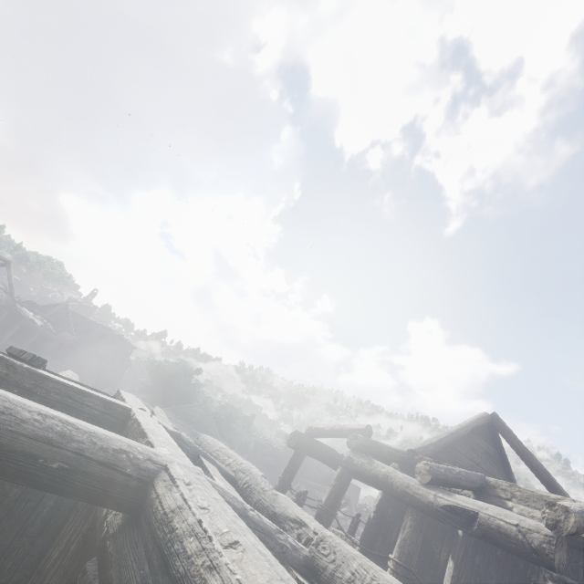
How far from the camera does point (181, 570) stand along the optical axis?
1.45m

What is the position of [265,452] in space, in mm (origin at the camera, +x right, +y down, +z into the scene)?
(-4050, 24097, 43938)

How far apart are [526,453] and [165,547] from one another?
14.4 meters

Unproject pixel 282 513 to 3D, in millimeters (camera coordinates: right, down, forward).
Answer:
(-128, 2945, 3887)

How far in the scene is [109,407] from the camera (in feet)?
13.9

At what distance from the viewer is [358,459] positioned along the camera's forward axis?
301 inches

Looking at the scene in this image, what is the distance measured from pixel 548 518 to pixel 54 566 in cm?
695

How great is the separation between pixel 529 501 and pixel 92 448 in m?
8.70

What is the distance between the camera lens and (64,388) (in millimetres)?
3951

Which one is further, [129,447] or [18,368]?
[18,368]

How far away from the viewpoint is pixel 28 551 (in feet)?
11.9

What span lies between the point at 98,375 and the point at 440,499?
172 ft

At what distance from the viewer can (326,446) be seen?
10242 millimetres

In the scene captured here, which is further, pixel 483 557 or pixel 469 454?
pixel 469 454

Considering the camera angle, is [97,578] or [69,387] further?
[69,387]

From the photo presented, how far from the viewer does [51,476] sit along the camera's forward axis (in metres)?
1.92

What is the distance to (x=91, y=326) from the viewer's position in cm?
4288

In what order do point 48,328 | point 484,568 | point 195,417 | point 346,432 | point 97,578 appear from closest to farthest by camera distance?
point 97,578 < point 484,568 < point 346,432 < point 48,328 < point 195,417

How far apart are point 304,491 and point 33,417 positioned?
1026cm

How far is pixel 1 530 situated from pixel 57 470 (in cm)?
301

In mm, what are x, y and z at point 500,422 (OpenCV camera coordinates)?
(8546, 5367, 11969)

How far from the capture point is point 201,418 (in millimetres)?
40406

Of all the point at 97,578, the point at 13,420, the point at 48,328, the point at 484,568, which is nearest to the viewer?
the point at 13,420
